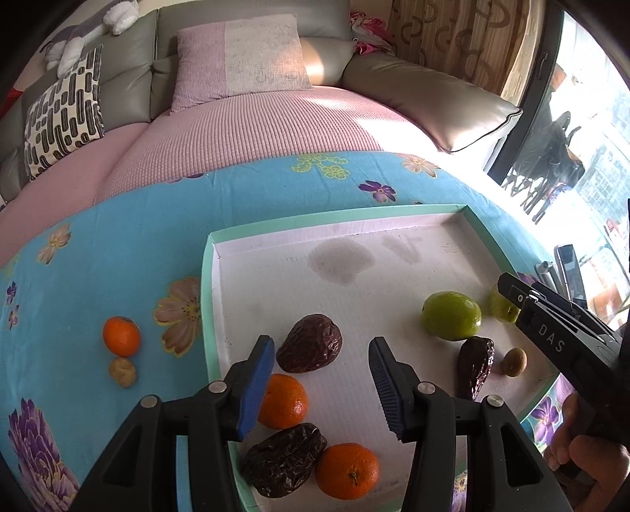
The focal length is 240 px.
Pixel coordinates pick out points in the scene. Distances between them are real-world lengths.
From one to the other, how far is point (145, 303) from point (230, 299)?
0.087 m

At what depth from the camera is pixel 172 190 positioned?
25.9 cm

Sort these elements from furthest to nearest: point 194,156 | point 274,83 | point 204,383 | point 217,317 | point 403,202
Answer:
point 274,83 → point 194,156 → point 403,202 → point 217,317 → point 204,383

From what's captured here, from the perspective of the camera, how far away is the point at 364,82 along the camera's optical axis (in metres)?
0.595

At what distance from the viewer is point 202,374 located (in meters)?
0.153

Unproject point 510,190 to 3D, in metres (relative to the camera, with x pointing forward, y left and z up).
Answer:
(0.948, -1.038, 0.476)

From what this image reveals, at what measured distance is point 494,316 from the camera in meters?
0.192

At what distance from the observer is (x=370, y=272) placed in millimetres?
213

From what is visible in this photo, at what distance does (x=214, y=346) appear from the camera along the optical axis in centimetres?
14.3

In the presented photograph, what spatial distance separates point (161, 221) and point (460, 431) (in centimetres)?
30.9

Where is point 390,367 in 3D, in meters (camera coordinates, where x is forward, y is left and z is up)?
(0.086, -0.028, -0.035)

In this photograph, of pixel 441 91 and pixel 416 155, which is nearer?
pixel 416 155

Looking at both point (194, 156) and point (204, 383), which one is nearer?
point (204, 383)

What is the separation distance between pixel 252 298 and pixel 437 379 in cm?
16.2

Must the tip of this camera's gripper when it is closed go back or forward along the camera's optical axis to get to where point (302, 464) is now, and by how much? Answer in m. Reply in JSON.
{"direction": "back", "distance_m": 0.024}

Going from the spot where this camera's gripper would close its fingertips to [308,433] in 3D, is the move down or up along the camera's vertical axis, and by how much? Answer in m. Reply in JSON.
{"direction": "down", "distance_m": 0.057}

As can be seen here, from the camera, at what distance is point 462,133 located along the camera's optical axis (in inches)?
16.09

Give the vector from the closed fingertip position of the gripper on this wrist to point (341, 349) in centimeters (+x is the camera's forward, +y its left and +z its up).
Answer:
(4.1, -1.6, -1.8)

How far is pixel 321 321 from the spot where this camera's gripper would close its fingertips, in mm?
23

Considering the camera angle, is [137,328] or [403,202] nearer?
[137,328]

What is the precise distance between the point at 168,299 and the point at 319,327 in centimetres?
13.8

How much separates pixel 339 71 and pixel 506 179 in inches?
38.36

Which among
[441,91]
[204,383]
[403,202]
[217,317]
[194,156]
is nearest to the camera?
[204,383]

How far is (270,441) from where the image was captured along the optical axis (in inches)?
4.56

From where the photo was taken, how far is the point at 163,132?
1.214ft

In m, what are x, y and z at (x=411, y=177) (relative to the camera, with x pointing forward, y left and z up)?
(0.316, -0.135, 0.148)

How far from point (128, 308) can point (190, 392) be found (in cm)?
10.3
